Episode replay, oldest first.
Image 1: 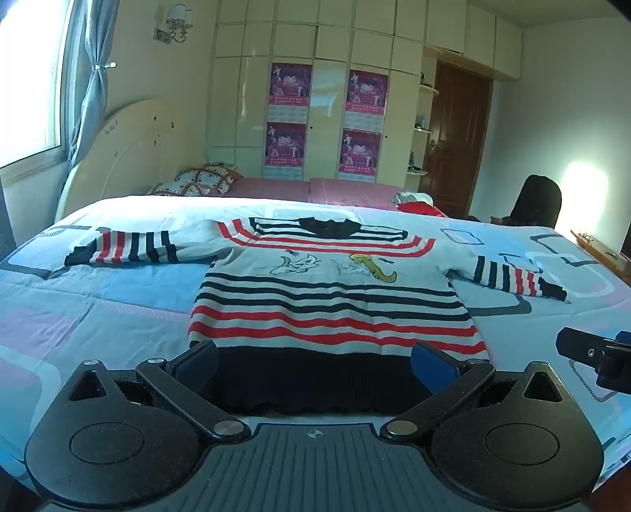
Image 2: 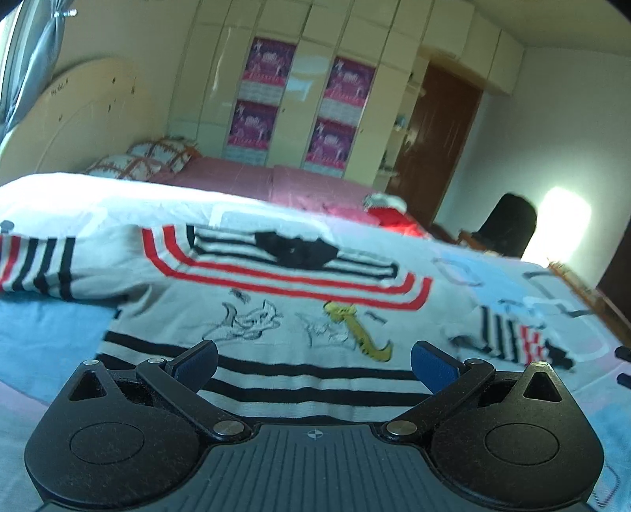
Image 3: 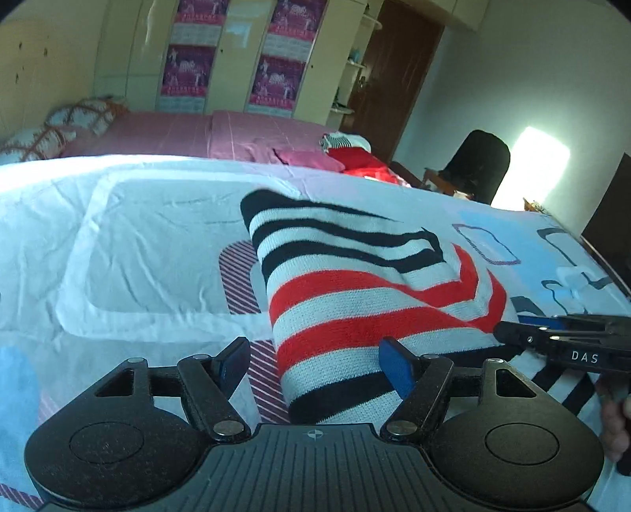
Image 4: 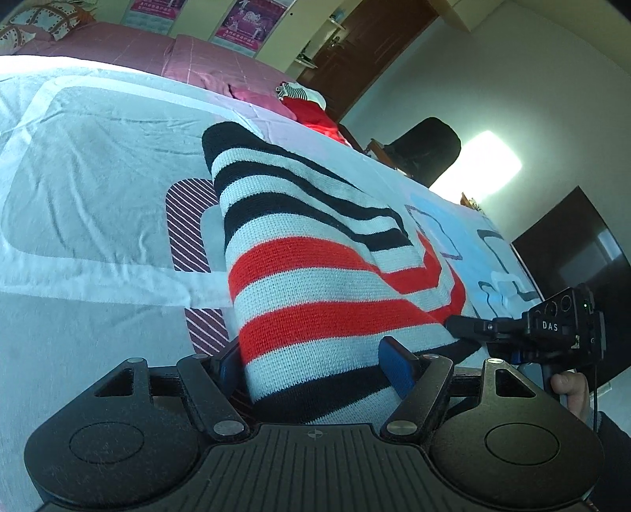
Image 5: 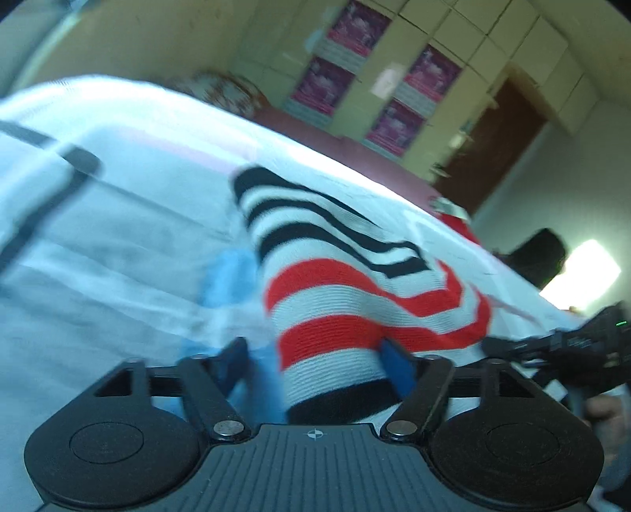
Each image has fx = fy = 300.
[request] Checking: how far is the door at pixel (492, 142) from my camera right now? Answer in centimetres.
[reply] 286.2 cm
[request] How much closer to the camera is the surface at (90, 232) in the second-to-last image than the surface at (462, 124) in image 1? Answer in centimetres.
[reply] 300.3 cm
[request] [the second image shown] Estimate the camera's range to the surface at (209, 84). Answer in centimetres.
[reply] 218.4 cm
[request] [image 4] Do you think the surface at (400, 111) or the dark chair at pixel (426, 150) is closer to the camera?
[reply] the dark chair at pixel (426, 150)
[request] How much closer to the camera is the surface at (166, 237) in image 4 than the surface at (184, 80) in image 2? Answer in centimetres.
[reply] 193.2 cm
